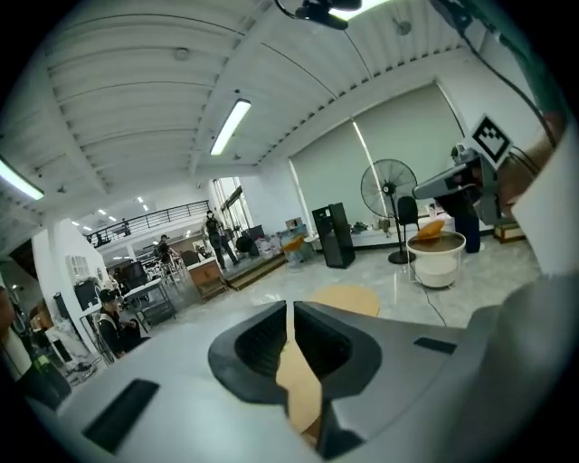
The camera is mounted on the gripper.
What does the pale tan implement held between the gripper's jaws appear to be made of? It appears to be wood
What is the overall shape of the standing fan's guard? Round
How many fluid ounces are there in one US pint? 16 fluid ounces
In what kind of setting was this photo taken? The photo was taken indoors, in a spacious white workshop-like room with a high ceiling.
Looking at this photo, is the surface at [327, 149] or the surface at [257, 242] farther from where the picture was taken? surface at [257, 242]
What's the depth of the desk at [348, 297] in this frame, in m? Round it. 0.8
